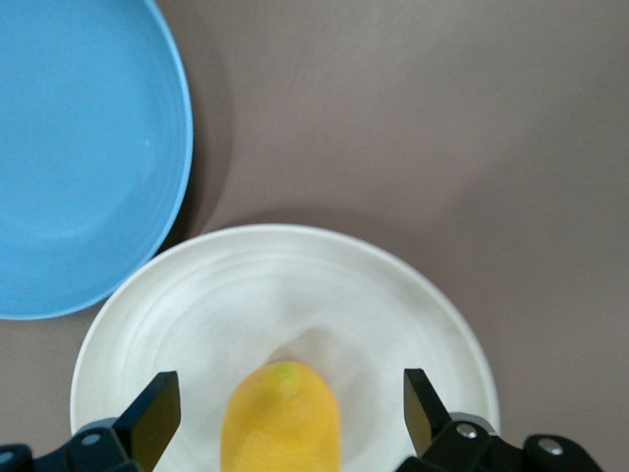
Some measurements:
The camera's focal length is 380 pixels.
Question: What distance is pixel <547, 334> from the camera at, in mm?
Answer: 213 mm.

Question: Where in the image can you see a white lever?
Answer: I can't tell, because I don't see any white lever.

Question: Which sits in front relative to the camera, pixel <172, 57> or pixel <319, 216>?
Answer: pixel <172, 57>

Question: Give a pixel on the pale plate, and its distance along the optical axis in mm.
Answer: <198, 325>, 213 mm

